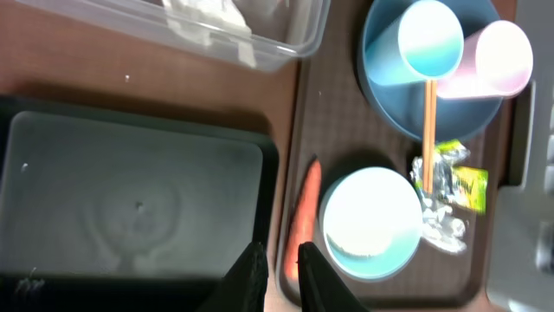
60 cm forward along the gripper axis — would that still leave it short of the pink cup at 491,74? Answer yes or no.
No
What's the left-right separation from the fingertips to the pink cup at 491,74 in cm?
Roughly 23.1 cm to the right for the pink cup at 491,74.
Tell me the sideways distance I'd have to cover to line up with the light-blue cup at 414,53. In cm, please.
Just about 14.9 cm to the right.
In gripper-forward terms, how far away is the light-blue cup at 414,53 from the tips in cm?
Roughly 25.6 cm.
